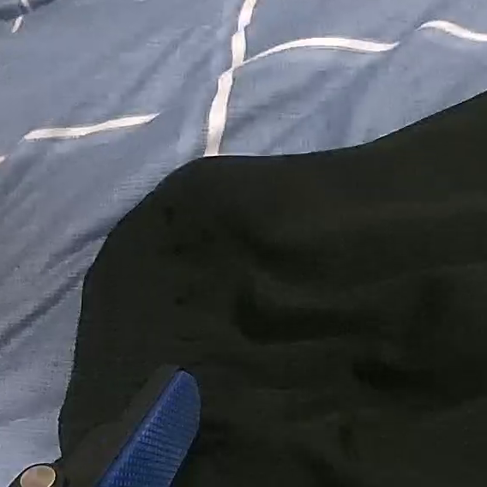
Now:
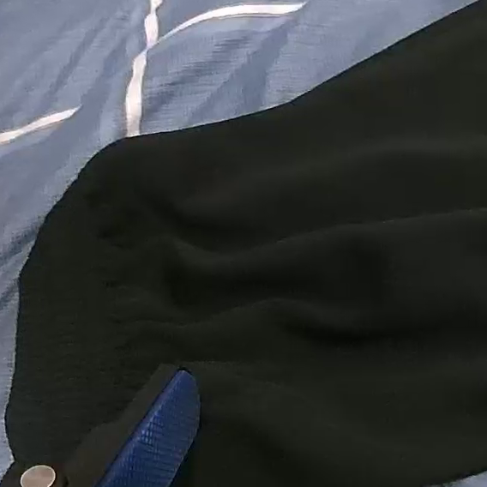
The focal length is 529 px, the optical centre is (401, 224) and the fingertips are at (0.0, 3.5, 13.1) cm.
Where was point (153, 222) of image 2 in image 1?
[228, 245]
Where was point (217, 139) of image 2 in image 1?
[300, 170]
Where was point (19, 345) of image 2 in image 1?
[78, 348]
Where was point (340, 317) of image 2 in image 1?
[404, 356]
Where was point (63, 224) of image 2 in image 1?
[136, 233]
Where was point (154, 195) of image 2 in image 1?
[232, 218]
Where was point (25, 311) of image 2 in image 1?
[87, 315]
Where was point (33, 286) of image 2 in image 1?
[98, 291]
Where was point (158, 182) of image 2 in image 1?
[237, 205]
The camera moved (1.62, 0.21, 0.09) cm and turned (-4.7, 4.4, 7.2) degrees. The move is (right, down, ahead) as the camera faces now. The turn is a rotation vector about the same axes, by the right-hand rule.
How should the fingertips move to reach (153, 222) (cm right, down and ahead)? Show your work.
Same point in image 1: (228, 245)
Lens distortion: too large to triangulate
Depth by eye: about 17.1 cm
Right of the camera: about -8.7 cm
Down from the camera: about -0.1 cm
From the fingertips = (right, down, depth) - fingertips = (-8.7, -0.1, 17.1) - (0.0, 3.5, 13.1) = (-8.7, -3.6, 4.0) cm
Is that point where the fingertips would close? no
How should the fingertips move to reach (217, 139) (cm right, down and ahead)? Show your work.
Same point in image 1: (300, 170)
Lens distortion: too large to triangulate
Depth by eye: about 19.5 cm
Right of the camera: about -7.2 cm
Down from the camera: about -3.3 cm
From the fingertips = (right, down, depth) - fingertips = (-7.2, -3.3, 19.5) - (0.0, 3.5, 13.1) = (-7.2, -6.8, 6.4) cm
Is that point where the fingertips would close? no
